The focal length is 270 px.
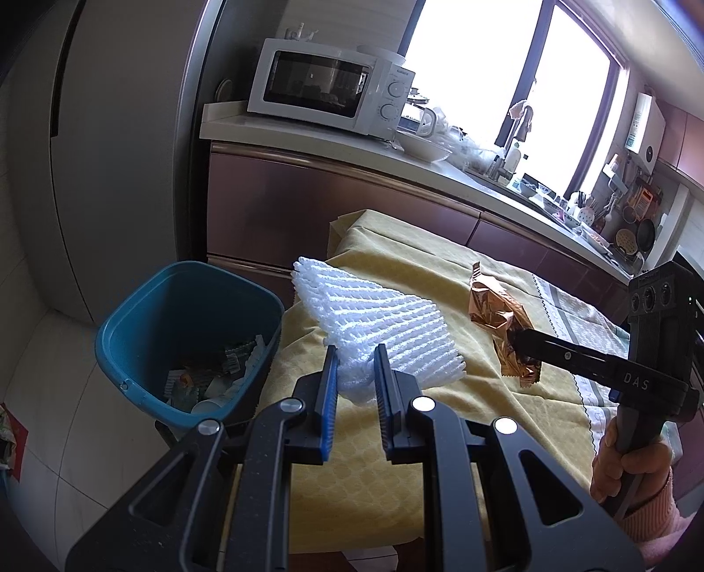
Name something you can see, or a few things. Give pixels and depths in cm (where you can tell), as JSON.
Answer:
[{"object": "yellow-clothed table", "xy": [517, 405], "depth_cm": 21.1}, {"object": "tall grey fridge", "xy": [119, 132]}, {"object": "pale tiled floor", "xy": [57, 396]}, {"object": "blue trash bin", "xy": [145, 317], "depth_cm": 26.8}, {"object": "white microwave", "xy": [326, 83], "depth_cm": 59.7}, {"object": "kitchen counter", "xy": [335, 141], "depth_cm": 55.1}]

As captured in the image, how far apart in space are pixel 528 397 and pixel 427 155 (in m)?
0.685

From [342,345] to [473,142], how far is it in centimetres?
122.7

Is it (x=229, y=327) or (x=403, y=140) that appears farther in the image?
(x=403, y=140)

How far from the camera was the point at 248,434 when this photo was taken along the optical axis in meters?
0.070

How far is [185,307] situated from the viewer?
329 mm

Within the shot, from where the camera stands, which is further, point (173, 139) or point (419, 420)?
point (173, 139)

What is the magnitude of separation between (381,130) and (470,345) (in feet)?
2.227

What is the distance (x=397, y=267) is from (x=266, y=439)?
0.284 meters

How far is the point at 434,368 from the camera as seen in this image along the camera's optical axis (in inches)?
5.72

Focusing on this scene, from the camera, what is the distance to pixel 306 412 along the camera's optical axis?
77 millimetres

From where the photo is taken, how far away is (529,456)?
0.051 meters

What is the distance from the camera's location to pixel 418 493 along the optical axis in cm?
14.0

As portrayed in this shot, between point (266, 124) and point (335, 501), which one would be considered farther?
point (266, 124)

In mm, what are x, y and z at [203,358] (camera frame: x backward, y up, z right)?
(-366, -113, -234)

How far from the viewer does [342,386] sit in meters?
0.110

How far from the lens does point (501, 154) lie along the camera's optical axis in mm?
994

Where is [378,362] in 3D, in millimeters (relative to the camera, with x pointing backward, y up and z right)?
(-106, -31, 10)
